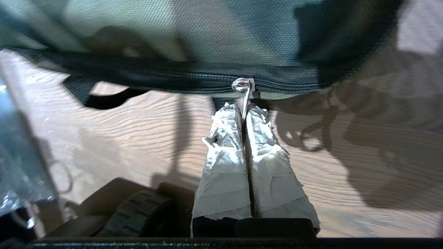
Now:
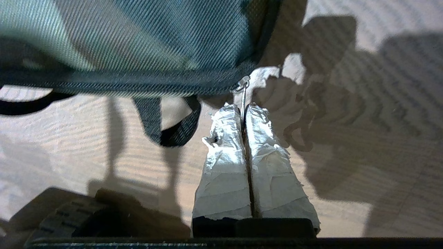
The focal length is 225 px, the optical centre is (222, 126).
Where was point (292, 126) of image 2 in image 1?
[367, 130]
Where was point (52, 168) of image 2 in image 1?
[121, 161]
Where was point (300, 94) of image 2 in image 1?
[379, 97]
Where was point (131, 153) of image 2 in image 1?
[195, 150]
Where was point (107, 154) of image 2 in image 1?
[172, 150]
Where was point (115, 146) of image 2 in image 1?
[180, 143]
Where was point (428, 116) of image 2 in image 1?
out of view
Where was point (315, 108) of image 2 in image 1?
[396, 111]
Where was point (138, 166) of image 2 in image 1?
[201, 163]
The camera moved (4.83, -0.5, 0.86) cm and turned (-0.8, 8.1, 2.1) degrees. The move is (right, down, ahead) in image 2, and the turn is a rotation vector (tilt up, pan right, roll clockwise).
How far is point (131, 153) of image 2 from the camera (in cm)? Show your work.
In image 1: (195, 150)
Lens distortion: small
Without the rotation = (195, 150) rotated by (0.8, -8.1, -2.1) degrees = (163, 149)
Parallax in x = 163 - 131 = 32 px
Pixels from centre = 163 - 222 = -59 px
Depth = (focal length * move right - pixels from centre * move ahead) / parallax = (225 * 4.83 - (-59) * 0.86) / 32 = (1086.75 - (-50.74)) / 32 = 1137.49 / 32 = 35.5 cm
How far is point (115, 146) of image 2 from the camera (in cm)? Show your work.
In image 1: (180, 143)
Lens distortion: small
Without the rotation = (180, 143) rotated by (0.8, -8.1, -2.1) degrees = (147, 143)
Parallax in x = 147 - 115 = 32 px
Pixels from centre = 147 - 222 = -75 px
Depth = (focal length * move right - pixels from centre * move ahead) / parallax = (225 * 4.83 - (-75) * 0.86) / 32 = (1086.75 - (-64.5)) / 32 = 1151.25 / 32 = 36.0 cm
